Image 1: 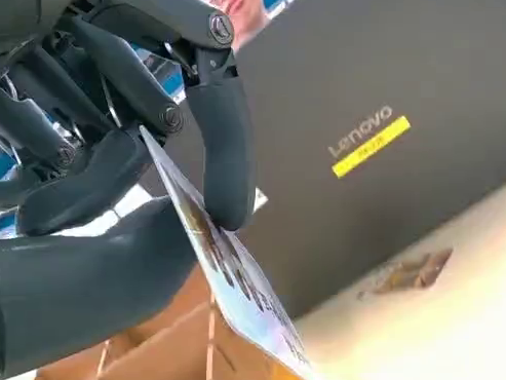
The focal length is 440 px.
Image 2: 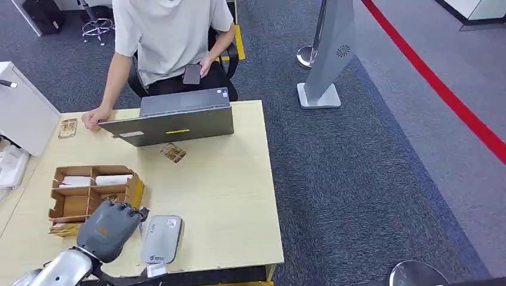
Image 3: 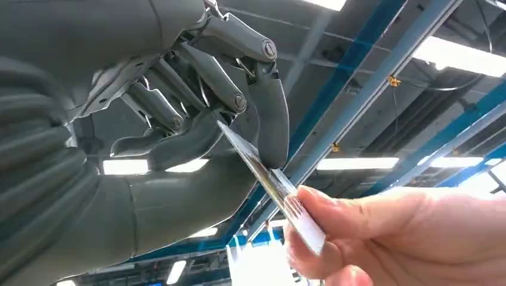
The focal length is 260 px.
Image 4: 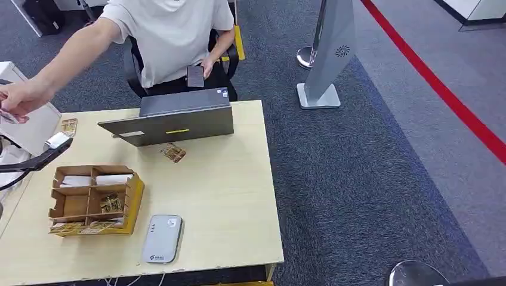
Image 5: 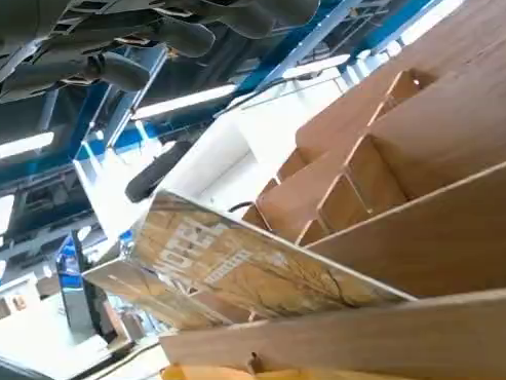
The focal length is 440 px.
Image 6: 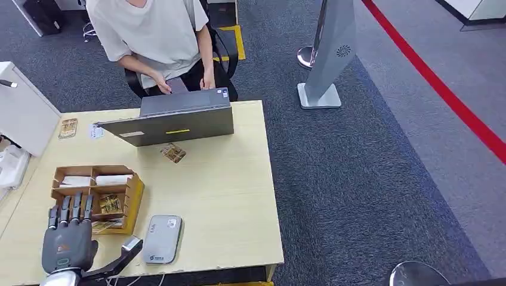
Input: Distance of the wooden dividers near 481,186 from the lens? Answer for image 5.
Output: It's 102 millimeters away.
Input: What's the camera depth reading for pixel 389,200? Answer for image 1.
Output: Depth: 416 millimeters.
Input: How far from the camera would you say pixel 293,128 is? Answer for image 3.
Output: I'd estimate 2922 millimeters.
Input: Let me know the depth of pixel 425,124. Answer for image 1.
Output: Looks like 390 millimeters.
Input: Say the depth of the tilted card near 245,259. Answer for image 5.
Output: It's 99 millimeters away.
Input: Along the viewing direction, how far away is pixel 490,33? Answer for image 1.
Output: I'd estimate 364 millimeters.
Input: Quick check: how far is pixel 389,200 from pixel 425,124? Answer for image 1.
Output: ~73 millimeters
